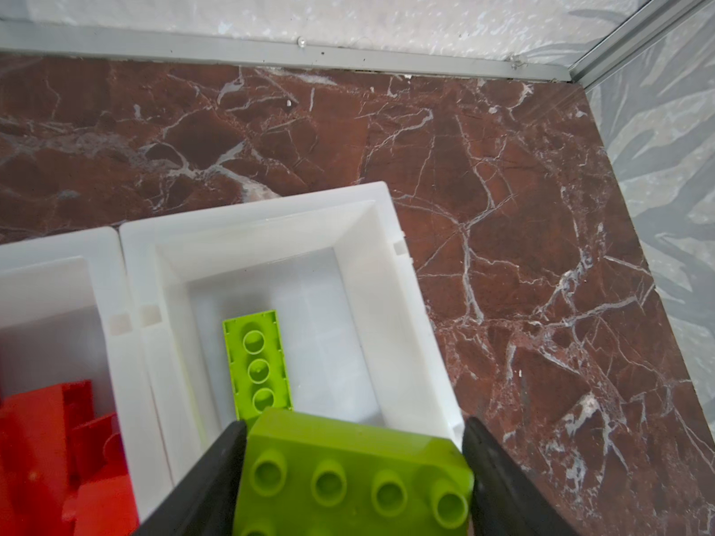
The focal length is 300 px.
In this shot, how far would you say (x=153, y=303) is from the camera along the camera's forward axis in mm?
111

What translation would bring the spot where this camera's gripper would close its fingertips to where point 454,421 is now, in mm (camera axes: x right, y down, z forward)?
(49, 19, 53)

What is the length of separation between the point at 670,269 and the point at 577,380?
0.253m

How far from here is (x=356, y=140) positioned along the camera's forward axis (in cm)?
25.3

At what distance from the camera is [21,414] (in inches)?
4.98

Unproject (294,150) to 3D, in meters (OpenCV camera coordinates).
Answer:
(-0.049, -0.085, 0.231)

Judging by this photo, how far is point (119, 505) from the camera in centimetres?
11.5

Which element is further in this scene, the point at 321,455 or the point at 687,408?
the point at 687,408

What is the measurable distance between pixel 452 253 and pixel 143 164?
0.782ft

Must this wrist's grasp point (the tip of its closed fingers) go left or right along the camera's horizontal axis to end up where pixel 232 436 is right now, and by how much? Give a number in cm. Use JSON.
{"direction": "left", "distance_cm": 3.0}

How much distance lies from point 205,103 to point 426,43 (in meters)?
0.243

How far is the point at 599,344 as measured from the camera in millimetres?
309

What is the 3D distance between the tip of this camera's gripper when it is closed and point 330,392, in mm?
111

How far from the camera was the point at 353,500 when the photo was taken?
6.9 cm

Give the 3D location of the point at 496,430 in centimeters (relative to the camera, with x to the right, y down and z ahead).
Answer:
(11.2, 12.3, 24.6)

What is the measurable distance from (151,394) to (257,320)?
76 mm

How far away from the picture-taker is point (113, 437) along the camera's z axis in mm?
139

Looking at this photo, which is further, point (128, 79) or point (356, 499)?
point (128, 79)

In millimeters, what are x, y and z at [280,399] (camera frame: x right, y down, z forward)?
(-45, 72, 177)

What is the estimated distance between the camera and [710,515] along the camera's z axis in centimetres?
31.6

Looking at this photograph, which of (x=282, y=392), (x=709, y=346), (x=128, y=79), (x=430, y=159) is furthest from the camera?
(x=709, y=346)

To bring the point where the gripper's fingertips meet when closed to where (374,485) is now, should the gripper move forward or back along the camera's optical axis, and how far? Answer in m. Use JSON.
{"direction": "back", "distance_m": 0.026}

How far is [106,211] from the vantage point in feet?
0.585

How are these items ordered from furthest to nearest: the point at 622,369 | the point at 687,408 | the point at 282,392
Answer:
the point at 687,408
the point at 622,369
the point at 282,392

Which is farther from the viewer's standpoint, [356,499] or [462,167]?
[462,167]

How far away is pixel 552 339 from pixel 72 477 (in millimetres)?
347

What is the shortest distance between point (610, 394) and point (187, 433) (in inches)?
14.61
